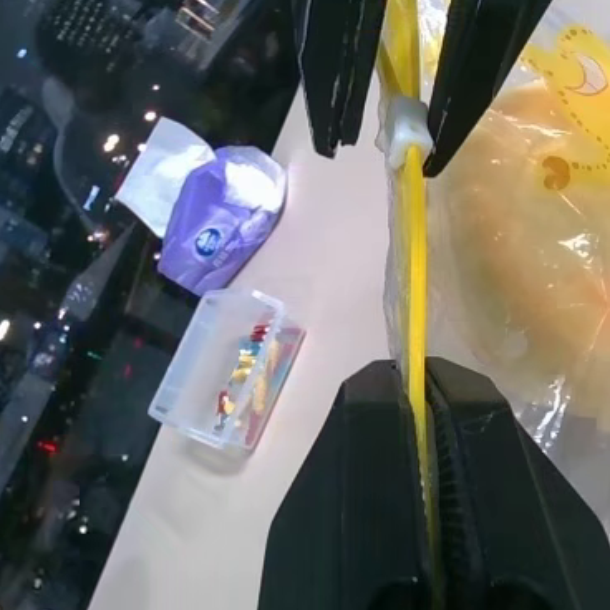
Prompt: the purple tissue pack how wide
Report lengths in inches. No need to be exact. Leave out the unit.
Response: 3

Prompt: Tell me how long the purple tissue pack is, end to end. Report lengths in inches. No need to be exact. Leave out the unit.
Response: 5

